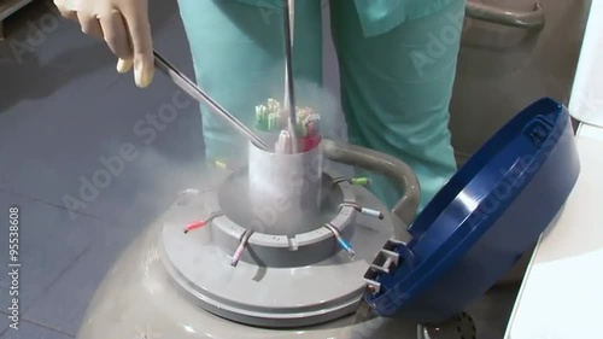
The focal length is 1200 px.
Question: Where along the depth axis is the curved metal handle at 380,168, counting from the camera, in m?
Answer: 1.81 m

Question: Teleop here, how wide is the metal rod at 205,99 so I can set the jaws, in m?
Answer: 0.01 m

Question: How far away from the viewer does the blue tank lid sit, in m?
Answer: 1.40 m

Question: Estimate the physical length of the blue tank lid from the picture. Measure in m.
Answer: 0.32 m

